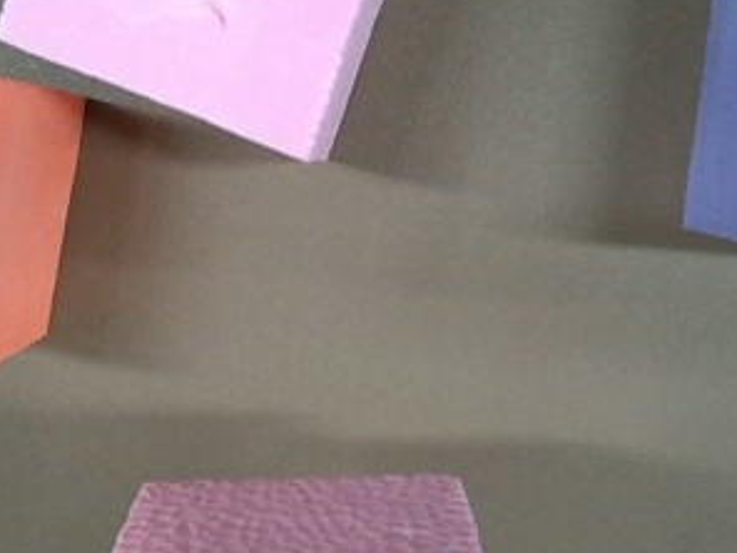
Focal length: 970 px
nearer of point x=240, y=526 and point x=431, y=240 = point x=240, y=526
distance camera to point x=245, y=108 = 180 millimeters
point x=725, y=28 z-depth = 225 millimeters
